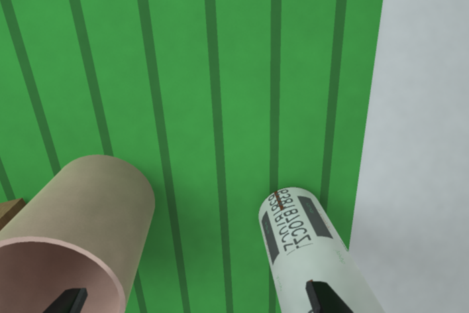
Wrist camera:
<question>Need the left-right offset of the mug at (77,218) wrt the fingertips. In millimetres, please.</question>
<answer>67 left</answer>
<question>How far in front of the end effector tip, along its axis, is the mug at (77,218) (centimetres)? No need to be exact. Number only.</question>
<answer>4</answer>
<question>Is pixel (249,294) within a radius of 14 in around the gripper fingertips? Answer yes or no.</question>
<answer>Yes.</answer>
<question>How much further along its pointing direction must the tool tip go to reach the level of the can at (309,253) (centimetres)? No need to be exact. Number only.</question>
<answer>4</answer>
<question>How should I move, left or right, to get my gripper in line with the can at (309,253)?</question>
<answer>right</answer>
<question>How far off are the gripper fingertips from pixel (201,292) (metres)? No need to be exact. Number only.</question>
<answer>0.17</answer>
